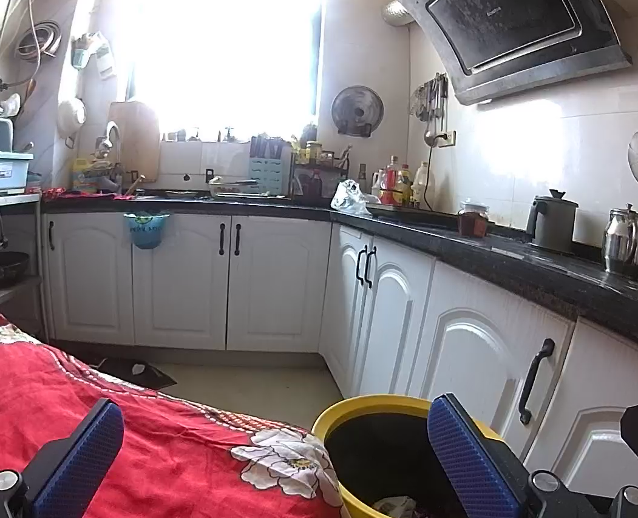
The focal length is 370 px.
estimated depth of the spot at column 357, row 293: 1241 millimetres
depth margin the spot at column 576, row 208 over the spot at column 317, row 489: 670 millimetres
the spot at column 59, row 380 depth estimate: 330 millimetres
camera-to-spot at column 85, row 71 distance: 1655 millimetres
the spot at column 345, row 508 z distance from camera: 270 millimetres
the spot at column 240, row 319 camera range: 1560 millimetres
